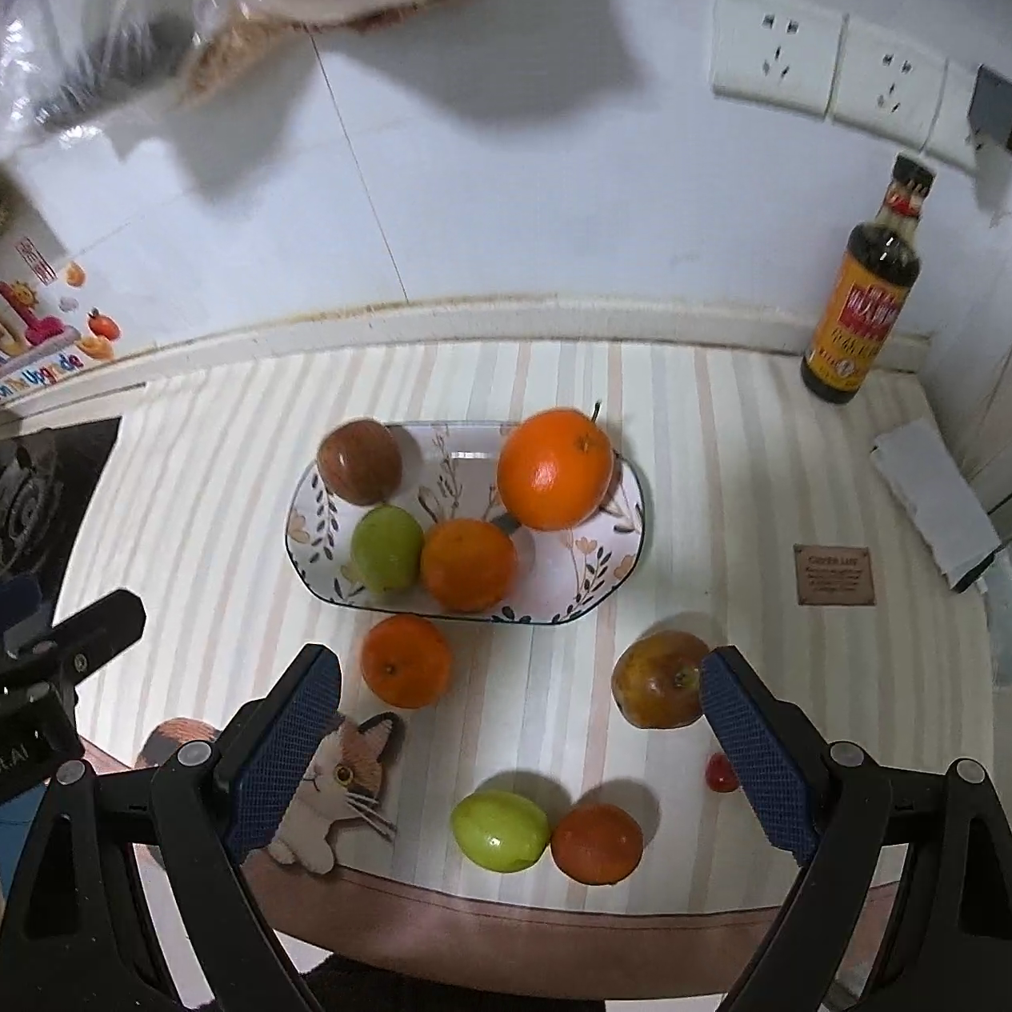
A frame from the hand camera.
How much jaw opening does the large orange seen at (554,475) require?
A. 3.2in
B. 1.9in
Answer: A. 3.2in
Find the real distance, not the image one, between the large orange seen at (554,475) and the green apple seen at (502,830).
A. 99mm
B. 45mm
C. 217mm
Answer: C. 217mm
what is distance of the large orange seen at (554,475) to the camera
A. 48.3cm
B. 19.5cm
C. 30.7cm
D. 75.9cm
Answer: C. 30.7cm
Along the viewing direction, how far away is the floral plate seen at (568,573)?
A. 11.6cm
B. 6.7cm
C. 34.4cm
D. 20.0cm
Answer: C. 34.4cm
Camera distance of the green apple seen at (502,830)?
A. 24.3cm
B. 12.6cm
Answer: A. 24.3cm
